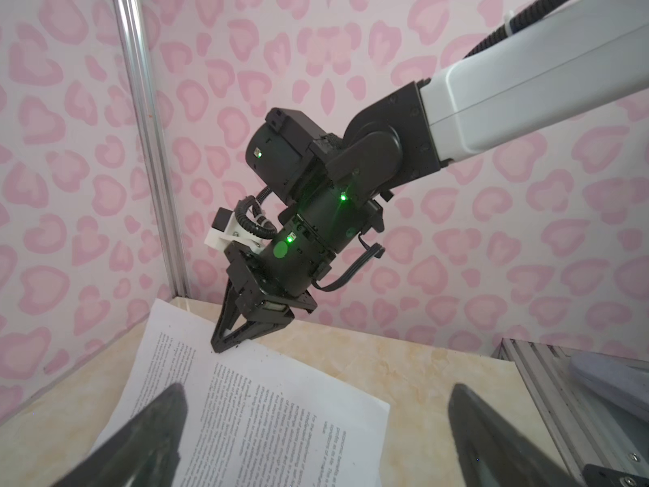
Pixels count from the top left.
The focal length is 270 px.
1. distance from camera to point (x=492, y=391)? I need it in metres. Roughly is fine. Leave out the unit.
0.42
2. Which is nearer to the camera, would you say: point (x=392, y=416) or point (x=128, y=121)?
point (x=392, y=416)
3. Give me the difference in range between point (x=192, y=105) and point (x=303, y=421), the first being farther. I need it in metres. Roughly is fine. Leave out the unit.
0.32
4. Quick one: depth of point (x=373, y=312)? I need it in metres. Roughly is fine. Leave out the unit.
0.59
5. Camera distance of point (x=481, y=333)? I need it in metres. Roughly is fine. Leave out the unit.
0.54
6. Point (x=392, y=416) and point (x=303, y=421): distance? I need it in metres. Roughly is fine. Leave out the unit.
0.20
